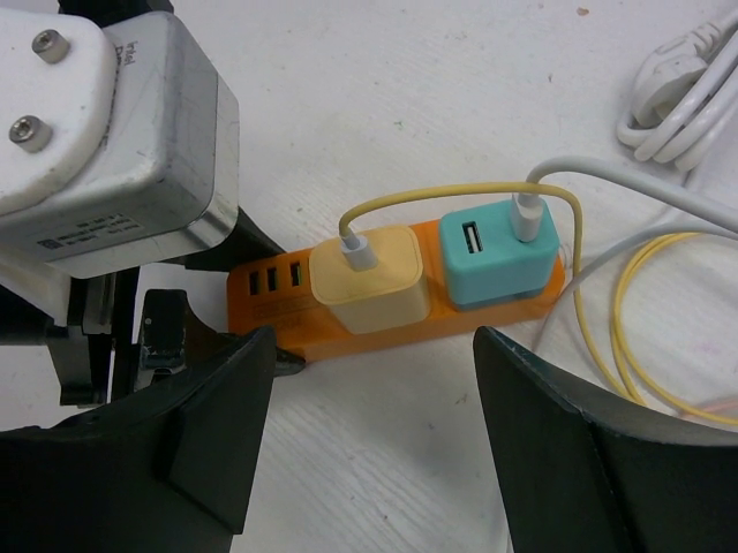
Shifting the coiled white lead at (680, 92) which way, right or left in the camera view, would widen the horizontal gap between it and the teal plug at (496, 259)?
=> right
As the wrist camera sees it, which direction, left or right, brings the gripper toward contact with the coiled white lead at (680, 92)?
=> right
